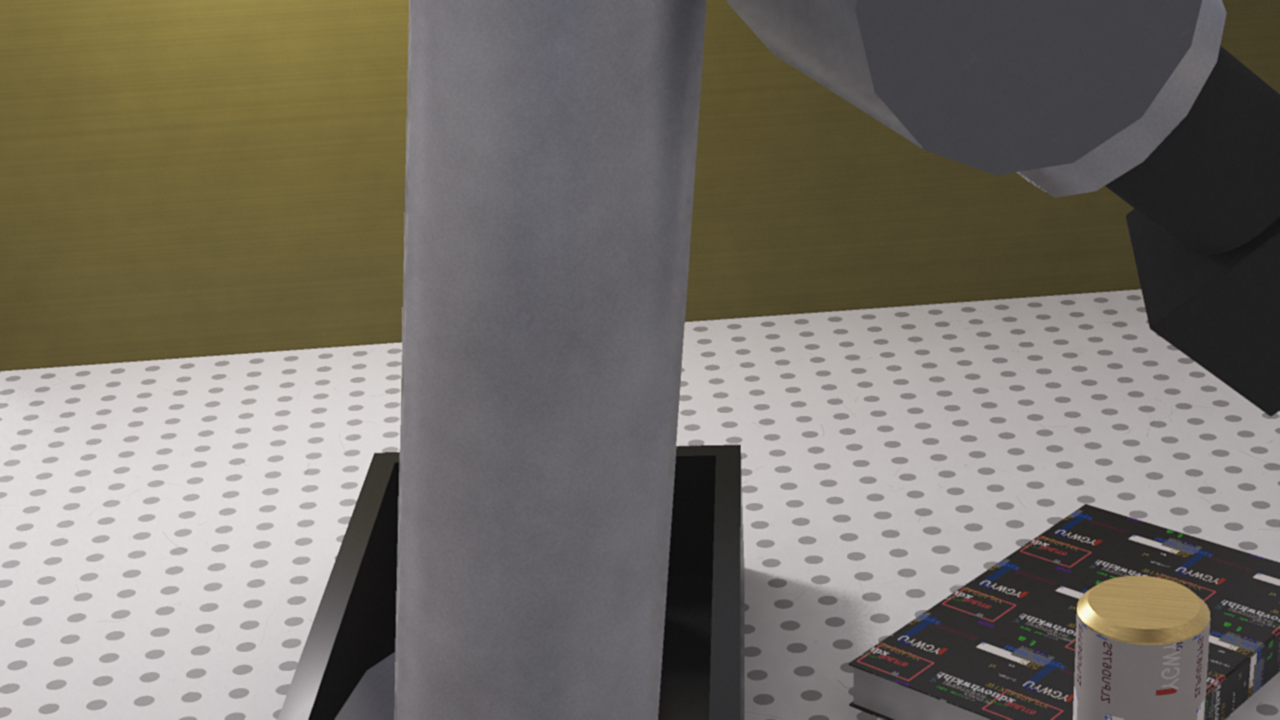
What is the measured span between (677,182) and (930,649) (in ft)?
1.897

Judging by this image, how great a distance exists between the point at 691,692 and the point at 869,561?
171mm

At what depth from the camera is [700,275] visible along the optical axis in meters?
1.576

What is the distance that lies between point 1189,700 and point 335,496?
1.979 feet

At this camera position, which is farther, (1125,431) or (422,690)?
(1125,431)

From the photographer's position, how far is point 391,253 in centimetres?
155.0

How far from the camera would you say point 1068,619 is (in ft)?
3.686

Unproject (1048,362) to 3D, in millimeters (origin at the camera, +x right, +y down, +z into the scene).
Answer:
(272, 2, 1492)

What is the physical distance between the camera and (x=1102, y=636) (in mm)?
898

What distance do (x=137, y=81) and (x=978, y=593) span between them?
2.236 feet

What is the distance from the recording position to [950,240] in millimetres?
1582

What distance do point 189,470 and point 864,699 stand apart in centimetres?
49.9

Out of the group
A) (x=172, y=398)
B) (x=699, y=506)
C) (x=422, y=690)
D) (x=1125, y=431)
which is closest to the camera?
(x=422, y=690)

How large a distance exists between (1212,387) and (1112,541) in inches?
11.03

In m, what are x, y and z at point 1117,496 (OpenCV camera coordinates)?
(0.277, 0.079, 1.302)

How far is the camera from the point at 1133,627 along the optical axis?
2.930 ft

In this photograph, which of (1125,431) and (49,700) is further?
(1125,431)

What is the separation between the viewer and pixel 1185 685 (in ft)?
2.954

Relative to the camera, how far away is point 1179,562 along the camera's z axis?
1174 mm

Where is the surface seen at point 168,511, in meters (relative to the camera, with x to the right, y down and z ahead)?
(-0.282, 0.090, 1.339)

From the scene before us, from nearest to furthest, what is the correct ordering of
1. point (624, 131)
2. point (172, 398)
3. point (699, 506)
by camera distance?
point (624, 131) → point (699, 506) → point (172, 398)

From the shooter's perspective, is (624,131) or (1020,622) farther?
(1020,622)

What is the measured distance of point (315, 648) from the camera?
3.367 feet
